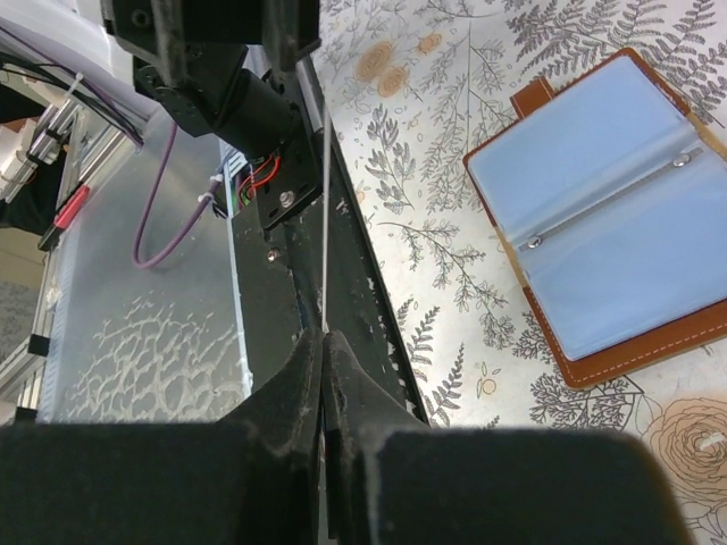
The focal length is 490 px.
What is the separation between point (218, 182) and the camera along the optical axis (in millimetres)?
509

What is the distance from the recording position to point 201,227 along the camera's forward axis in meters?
0.50

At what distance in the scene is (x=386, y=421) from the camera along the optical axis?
0.259 feet

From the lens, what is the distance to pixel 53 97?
3.683ft

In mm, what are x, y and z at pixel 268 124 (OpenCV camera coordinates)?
(-83, -128, 421)

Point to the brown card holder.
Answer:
(625, 216)

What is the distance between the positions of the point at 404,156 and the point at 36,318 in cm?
66.3

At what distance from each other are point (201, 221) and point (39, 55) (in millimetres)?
365

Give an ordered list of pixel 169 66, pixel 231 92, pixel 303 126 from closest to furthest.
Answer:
pixel 169 66, pixel 231 92, pixel 303 126

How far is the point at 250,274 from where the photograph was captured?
41.1cm

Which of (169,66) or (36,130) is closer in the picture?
(169,66)

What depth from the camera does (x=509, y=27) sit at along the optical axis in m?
0.34

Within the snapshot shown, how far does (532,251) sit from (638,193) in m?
0.05

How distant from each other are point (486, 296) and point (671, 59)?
0.500 ft

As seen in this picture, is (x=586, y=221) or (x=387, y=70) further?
(x=387, y=70)

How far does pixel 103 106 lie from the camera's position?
0.68 m

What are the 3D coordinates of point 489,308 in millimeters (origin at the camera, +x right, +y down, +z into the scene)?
(67, 19, 271)

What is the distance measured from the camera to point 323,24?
0.50 metres
